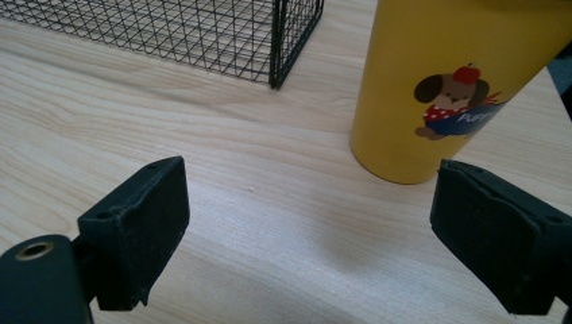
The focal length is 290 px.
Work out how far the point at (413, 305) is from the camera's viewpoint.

Approx. 13.2 centimeters.

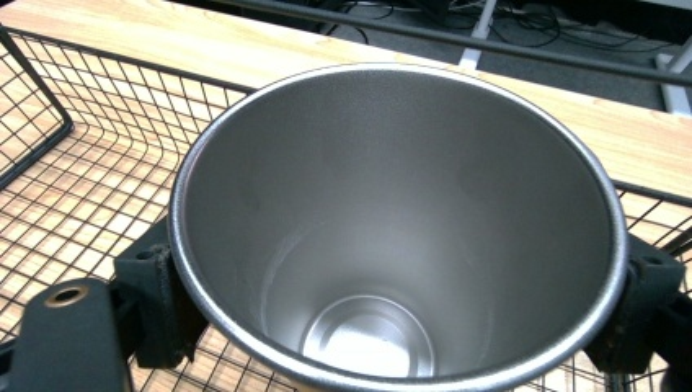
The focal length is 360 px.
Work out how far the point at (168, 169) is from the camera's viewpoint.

Approx. 23.4 centimeters.

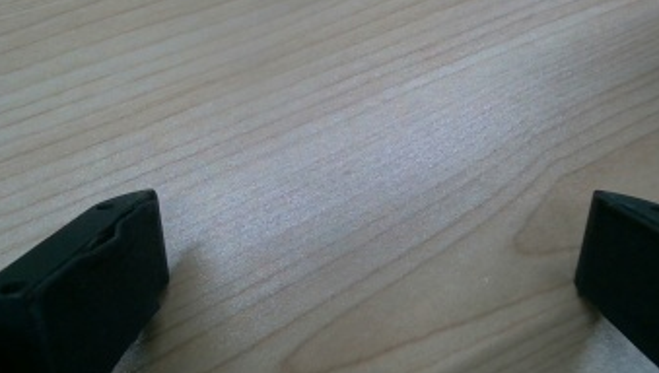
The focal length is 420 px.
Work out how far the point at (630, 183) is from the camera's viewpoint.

Approx. 11.0 centimeters.

